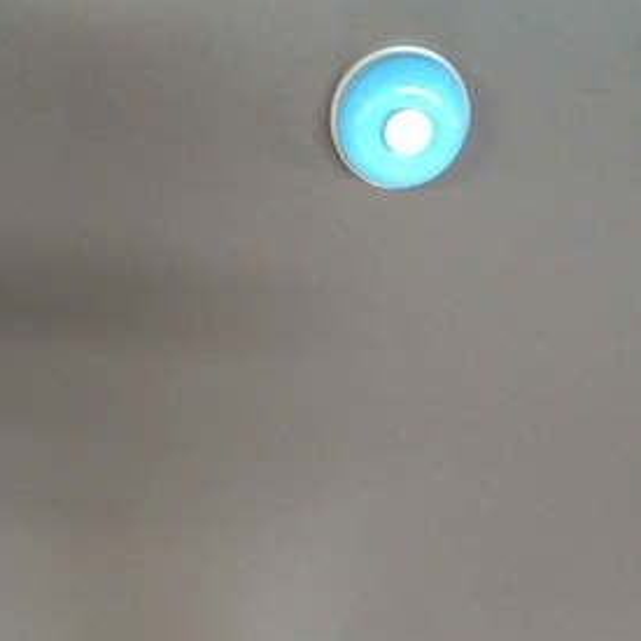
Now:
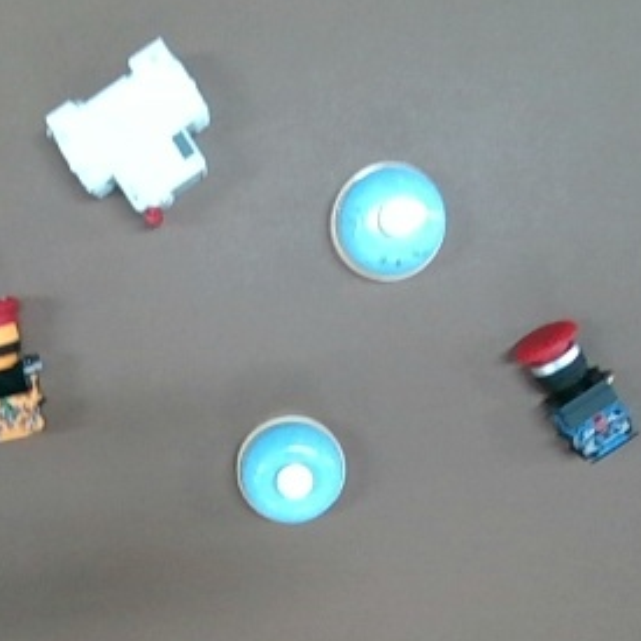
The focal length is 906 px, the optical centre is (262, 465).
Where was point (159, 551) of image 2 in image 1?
[211, 176]
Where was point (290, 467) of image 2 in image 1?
[406, 113]
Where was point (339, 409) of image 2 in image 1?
[481, 55]
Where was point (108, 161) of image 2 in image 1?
out of view
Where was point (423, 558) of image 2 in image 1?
[512, 273]
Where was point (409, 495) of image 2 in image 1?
[525, 193]
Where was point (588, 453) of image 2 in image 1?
out of view
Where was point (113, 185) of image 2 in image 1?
out of view
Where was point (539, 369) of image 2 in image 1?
out of view
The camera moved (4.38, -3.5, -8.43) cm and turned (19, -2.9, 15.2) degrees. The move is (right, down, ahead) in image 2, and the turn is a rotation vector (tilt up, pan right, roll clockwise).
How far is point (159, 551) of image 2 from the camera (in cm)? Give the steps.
Match in image 1: (211, 176)
Lens distortion: small
Without the rotation = (211, 176) rotated by (-19, 2.9, -15.2) degrees = (226, 499)
Disparity in x = 226 - 159 = 67 px
Pixels from centre = 226 - 262 = -36 px
Depth = (focal length × move right - pixels from centre × move ahead) / disparity = (906 × 4.38 - (-36) × (-8.43)) / 67 = (3968.28 - 303.48) / 67 = 3664.8 / 67 = 54.7 cm
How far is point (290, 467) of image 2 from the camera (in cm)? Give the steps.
Match in image 1: (406, 113)
Lens distortion: small
Without the rotation = (406, 113) rotated by (-19, 2.9, -15.2) degrees = (388, 396)
Disparity in x = 388 - 290 = 98 px
Pixels from centre = 388 - 262 = 126 px
Depth = (focal length × move right - pixels from centre × move ahead) / disparity = (906 × 4.38 - 126 × (-8.43)) / 98 = (3968.28 - (-1062.18)) / 98 = 5030.46 / 98 = 51.3 cm
